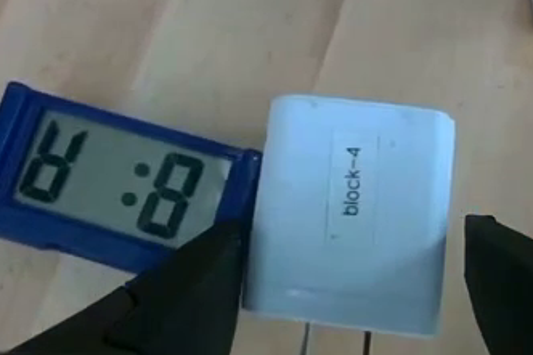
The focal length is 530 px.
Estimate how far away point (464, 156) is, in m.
0.130
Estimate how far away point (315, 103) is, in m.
0.107
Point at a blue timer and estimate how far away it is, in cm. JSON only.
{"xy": [98, 185], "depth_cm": 12.3}
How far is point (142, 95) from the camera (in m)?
0.138
